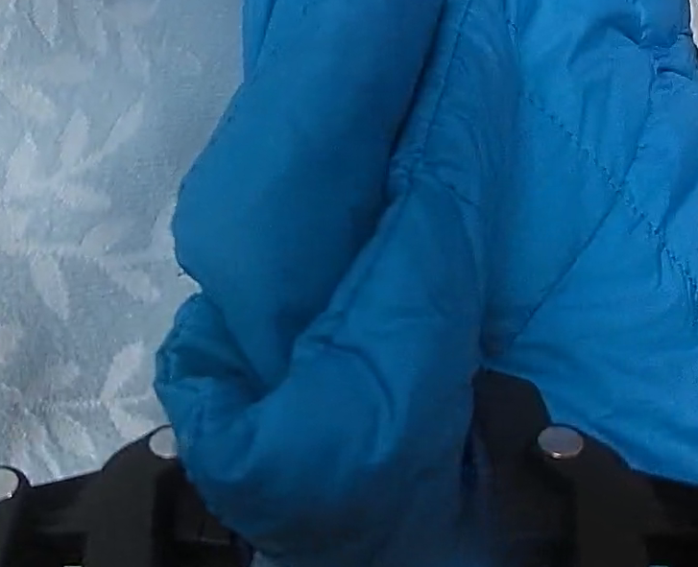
- camera range to the spot at (673, 310): 14.9 centimeters
- real distance the spot at (108, 394) to the spot at (683, 534): 9.4 centimeters
- the spot at (683, 534) depth value: 6.8 centimeters
